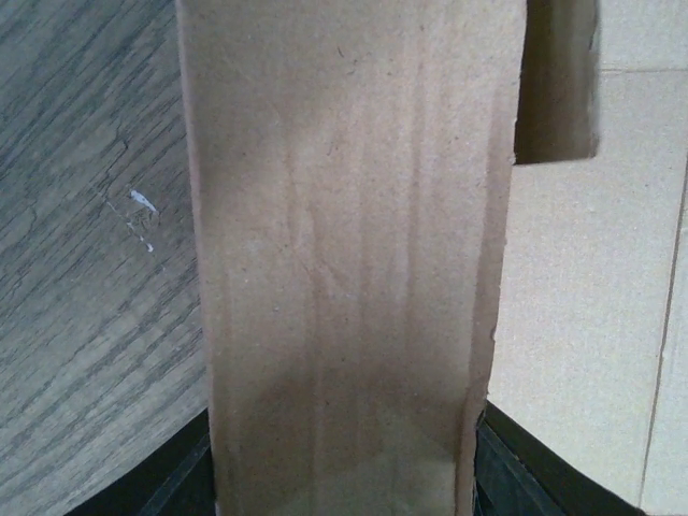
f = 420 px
distance from camera to the point at column 302, row 355 (m):
0.067
camera-to-point at column 273, row 16 distance (m):
0.055
depth at the point at column 661, row 447 (m):
0.171
the point at column 524, row 318 depth from viewpoint (m):
0.161
farther of the point at column 409, row 286 and the point at column 626, row 165:
point at column 626, row 165
range to the point at column 147, row 62 (m):
0.145
